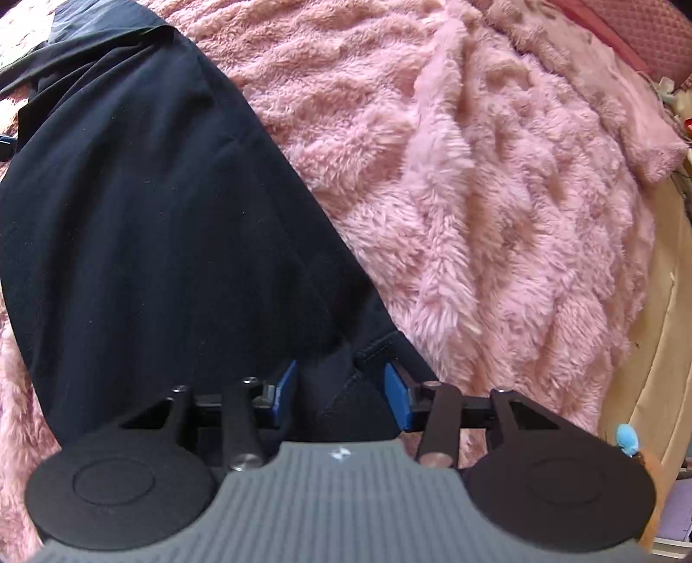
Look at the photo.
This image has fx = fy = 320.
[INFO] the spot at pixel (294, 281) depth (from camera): 17.5 cm
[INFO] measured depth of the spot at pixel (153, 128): 19.1 cm
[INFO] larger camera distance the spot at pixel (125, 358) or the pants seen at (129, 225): the pants seen at (129, 225)
